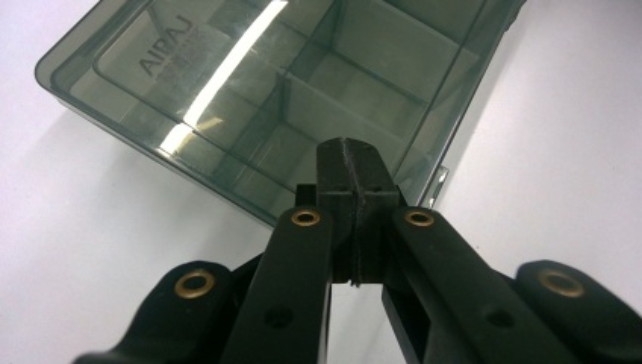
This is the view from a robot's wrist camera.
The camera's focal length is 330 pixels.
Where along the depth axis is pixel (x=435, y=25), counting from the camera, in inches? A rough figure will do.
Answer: 7
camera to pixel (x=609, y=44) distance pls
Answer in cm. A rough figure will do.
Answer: 20
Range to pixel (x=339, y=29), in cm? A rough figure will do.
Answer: 18
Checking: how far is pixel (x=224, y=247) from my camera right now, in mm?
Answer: 145
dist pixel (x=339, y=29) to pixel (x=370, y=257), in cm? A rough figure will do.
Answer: 14
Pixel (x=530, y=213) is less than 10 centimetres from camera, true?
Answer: No
